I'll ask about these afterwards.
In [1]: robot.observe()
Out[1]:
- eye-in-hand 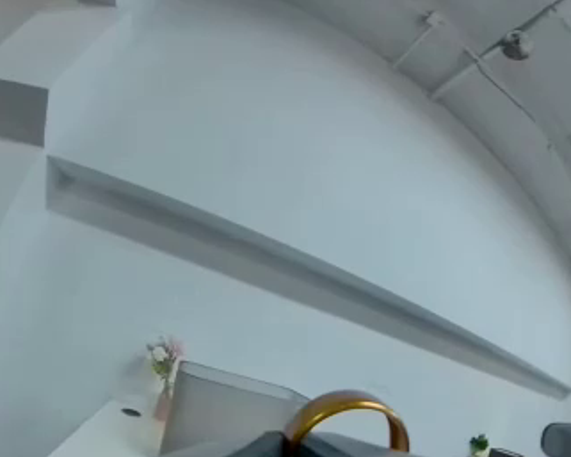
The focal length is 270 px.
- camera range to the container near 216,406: 45 centimeters
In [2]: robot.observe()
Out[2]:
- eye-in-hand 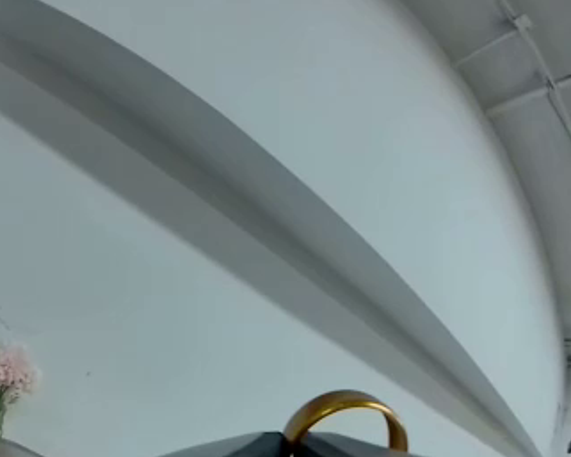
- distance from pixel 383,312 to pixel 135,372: 62 centimeters
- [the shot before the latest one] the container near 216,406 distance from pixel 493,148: 266 centimeters
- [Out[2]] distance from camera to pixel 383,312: 69 centimeters
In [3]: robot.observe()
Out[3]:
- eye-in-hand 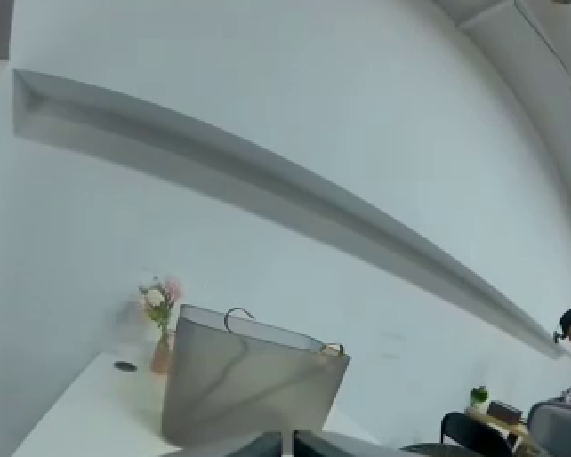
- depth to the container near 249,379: 40 centimeters
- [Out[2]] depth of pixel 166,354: 40 centimeters
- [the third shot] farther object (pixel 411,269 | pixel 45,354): pixel 411,269
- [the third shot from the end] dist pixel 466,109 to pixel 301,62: 134 centimeters
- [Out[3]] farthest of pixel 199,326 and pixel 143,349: pixel 143,349
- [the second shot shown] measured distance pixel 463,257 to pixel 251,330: 69 centimeters
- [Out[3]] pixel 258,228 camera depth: 92 centimeters
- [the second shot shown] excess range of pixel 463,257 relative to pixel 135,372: 39 centimeters
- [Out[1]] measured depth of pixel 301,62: 139 centimeters
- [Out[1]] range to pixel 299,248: 99 centimeters
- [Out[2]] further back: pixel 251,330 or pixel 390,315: pixel 390,315
